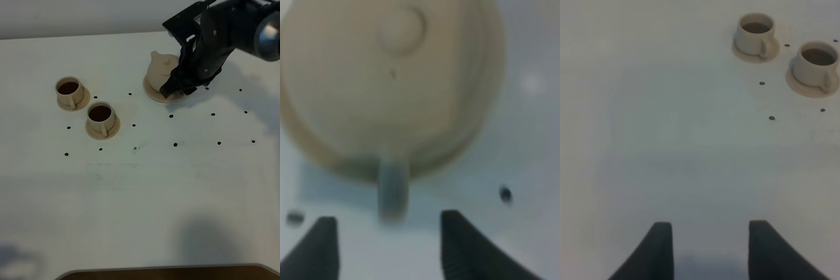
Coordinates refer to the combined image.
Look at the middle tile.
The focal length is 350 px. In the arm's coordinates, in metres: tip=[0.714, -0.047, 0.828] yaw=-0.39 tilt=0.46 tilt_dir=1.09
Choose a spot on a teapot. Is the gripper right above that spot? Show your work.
Teapot: at (388, 87)
Going straight down, the gripper lands at: (367, 203)
Offset right in the image ≈ 0.011 m
Offset up in the image ≈ 0.064 m
Image right, in the arm's axes = (cos(yaw), sin(yaw)) = (cos(-0.39), sin(-0.39)) = (0.925, -0.380)
Image up, in the arm's axes = (-sin(yaw), cos(yaw)) = (0.380, 0.925)
Move = offset right * image right + offset up * image up = 0.011 * (0.925, -0.380) + 0.064 * (0.380, 0.925) = (0.034, 0.055) m
Target = tip + move = (0.714, -0.047) + (0.034, 0.055) = (0.748, 0.008) m
Length of the move = sqrt(0.034^2 + 0.055^2) = 0.065 m
Lined up (within 0.02 m)? 0.065 >= 0.02, so no
